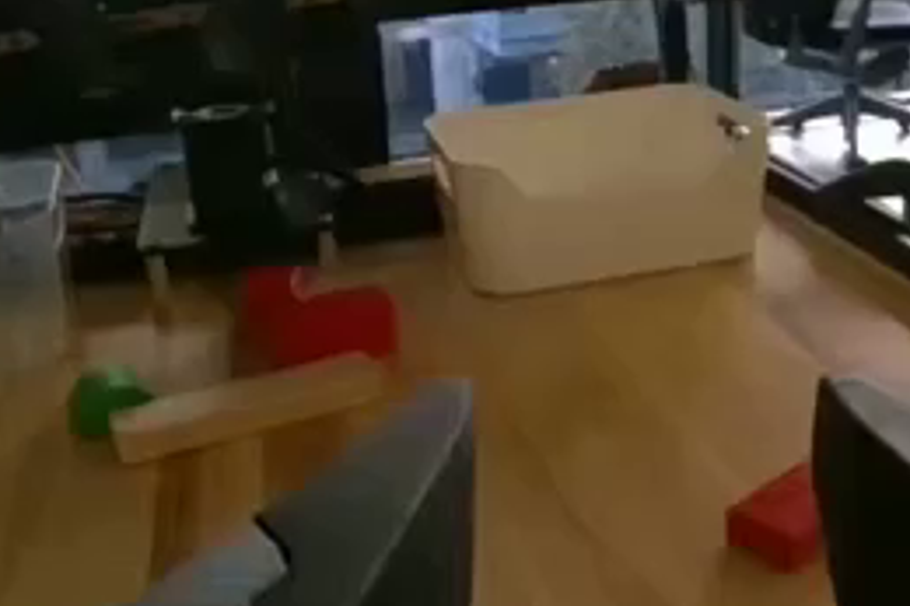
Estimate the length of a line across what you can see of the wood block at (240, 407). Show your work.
Actual size ≈ 12.5 cm
Endpoints: (113, 439), (381, 372)
Apparent size = √((381 − 113)² + (439 − 372)²) = 276 px
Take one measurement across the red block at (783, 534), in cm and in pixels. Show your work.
Actual size ≈ 3.1 cm
Endpoints: (761, 488), (800, 567)
Apparent size = √((800 − 761)² + (567 − 488)²) = 88 px
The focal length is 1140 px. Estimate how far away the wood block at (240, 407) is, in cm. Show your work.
Distance = focal length × actual size ÷ apparent size = 1140 × 12.5 ÷ 276 = 51.6 cm
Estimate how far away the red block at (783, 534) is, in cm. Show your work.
Distance = focal length × actual size ÷ apparent size = 1140 × 3.1 ÷ 88 = 40.2 cm
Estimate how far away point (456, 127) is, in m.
0.76
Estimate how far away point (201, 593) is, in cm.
6.5
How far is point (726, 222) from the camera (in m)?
0.69
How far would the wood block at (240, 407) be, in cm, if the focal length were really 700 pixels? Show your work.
Distance = focal length × actual size ÷ apparent size = 700 × 12.5 ÷ 276 = 31.7 cm
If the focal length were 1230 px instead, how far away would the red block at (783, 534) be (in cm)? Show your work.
Distance = focal length × actual size ÷ apparent size = 1230 × 3.1 ÷ 88 = 43.3 cm
